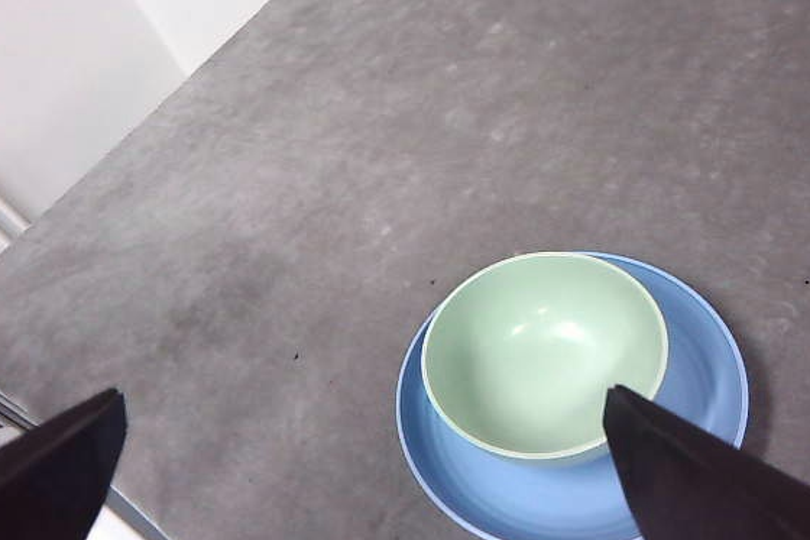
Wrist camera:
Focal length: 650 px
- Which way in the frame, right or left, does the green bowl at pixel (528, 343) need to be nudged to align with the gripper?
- Left
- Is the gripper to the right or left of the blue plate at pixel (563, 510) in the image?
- Left
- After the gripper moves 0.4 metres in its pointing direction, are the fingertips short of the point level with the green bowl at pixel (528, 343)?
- Nope
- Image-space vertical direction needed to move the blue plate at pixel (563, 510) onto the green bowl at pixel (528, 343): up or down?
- Up
